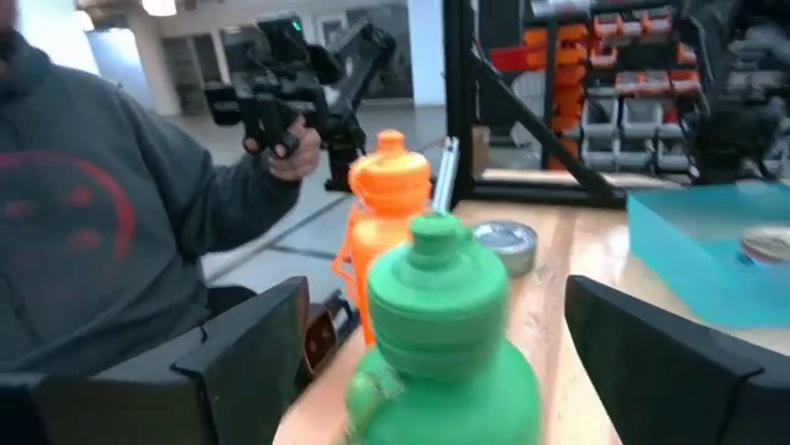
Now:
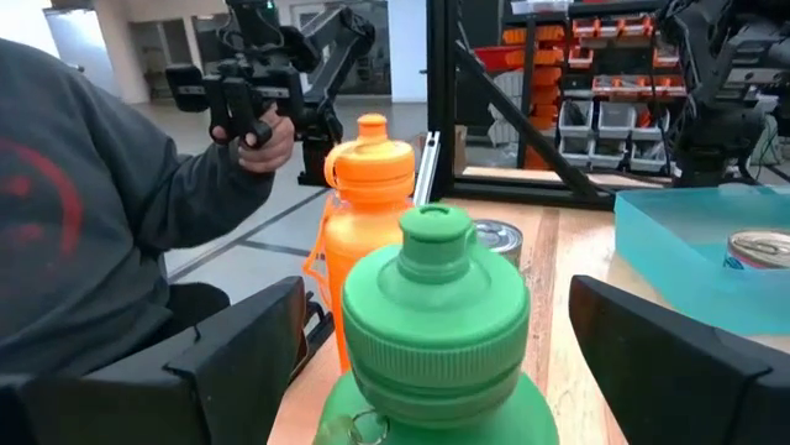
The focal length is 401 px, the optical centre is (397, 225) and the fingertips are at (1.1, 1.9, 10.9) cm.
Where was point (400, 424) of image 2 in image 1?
[411, 378]
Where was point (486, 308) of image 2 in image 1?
[474, 289]
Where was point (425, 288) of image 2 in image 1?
[428, 274]
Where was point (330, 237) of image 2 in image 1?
[356, 239]
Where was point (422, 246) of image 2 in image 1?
[424, 243]
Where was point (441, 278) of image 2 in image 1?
[440, 267]
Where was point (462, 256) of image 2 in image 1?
[456, 250]
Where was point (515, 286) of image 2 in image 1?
[498, 272]
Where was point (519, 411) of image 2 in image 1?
[507, 373]
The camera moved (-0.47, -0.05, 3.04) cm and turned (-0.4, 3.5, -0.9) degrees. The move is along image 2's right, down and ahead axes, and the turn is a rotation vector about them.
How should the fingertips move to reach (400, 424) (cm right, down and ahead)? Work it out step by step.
In image 1: (411, 378)
Lens distortion: small
With the camera's turn undone = (411, 378) rotated by (0.4, -3.5, 0.9) degrees = (384, 375)
Parallax in y = 375 - 424 = -49 px
Pixels from centre = 375 - 225 = 150 px
Depth = (focal length * move down - pixels from centre * move ahead) / parallax = (401 * (-0.05) - 150 * 3.04) / (-49) = (-20.05 - 456) / (-49) = -476.05 / (-49) = 9.7 cm
Right of the camera = (x - centre x) * depth / focal length = (400 - 397) * 9.7 / 401 = 0.1 cm
Down from the camera = (y - centre y) * depth / focal length = (424 - 225) * 9.7 / 401 = 4.8 cm
From the fingertips = (right, down, depth) - fingertips = (0.1, 4.8, 9.7) - (1.1, 1.9, 10.9) = (-1.0, 2.9, -1.2) cm
Is that point where the fingertips would close? no
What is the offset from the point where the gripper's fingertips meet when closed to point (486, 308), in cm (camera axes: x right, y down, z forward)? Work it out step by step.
In image 1: (474, 289)
Lens distortion: small
With the camera's turn undone = (474, 289) rotated by (0.4, -3.5, 0.9) degrees = (448, 287)
Parallax in x = 448 - 486 = -38 px
Pixels from centre = 448 - 397 = 51 px
Depth = (focal length * move right - pixels from centre * move ahead) / parallax = (401 * (-0.47) - 51 * 3.04) / (-38) = (-188.47 - 155.04) / (-38) = -343.51 / (-38) = 9.0 cm
Right of the camera = (x - centre x) * depth / focal length = (486 - 397) * 9.0 / 401 = 2.0 cm
Down from the camera = (y - centre y) * depth / focal length = (308 - 225) * 9.0 / 401 = 1.9 cm
From the fingertips = (right, down, depth) - fingertips = (2.0, 1.9, 9.0) - (1.1, 1.9, 10.9) = (0.9, 0.0, -1.9) cm
Is that point where the fingertips would close? yes
